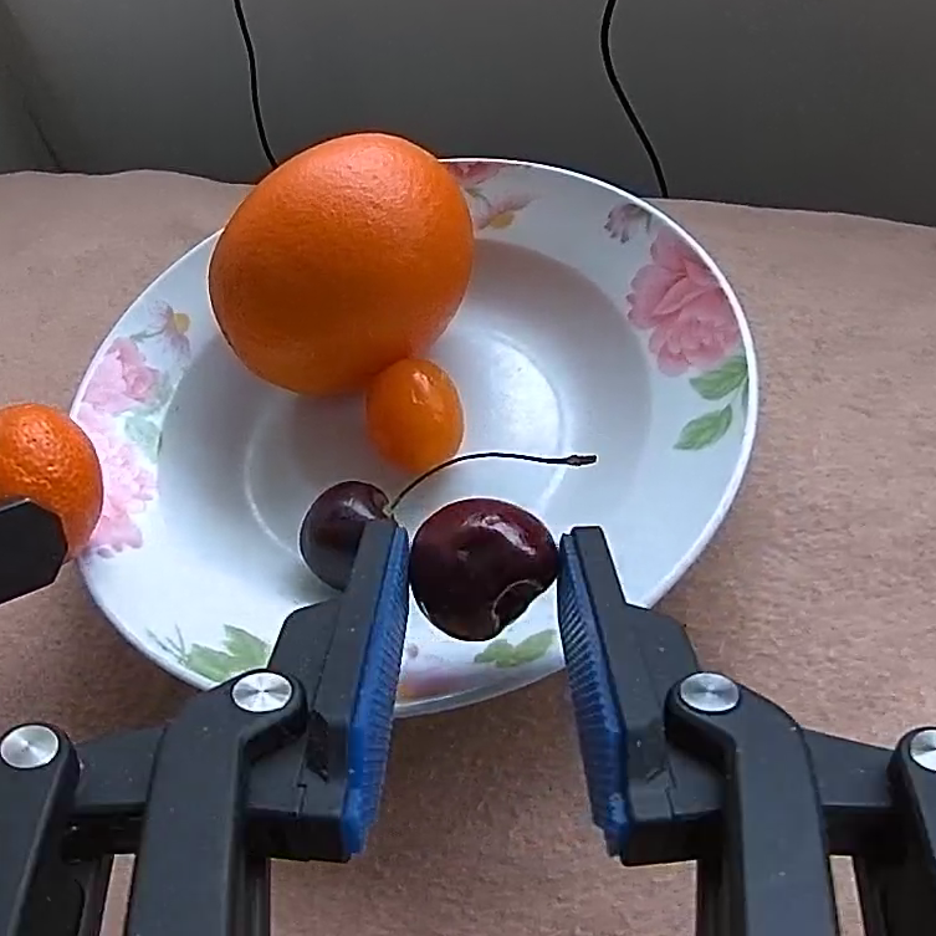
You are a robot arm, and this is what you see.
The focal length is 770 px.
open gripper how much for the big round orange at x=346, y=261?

About 7.3 centimetres, judging by the image.

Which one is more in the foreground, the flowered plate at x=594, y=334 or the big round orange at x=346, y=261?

Closer: the big round orange

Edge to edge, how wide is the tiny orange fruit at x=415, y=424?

I'd estimate 2.5 centimetres.

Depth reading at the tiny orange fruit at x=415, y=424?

Maybe 18.6 centimetres.

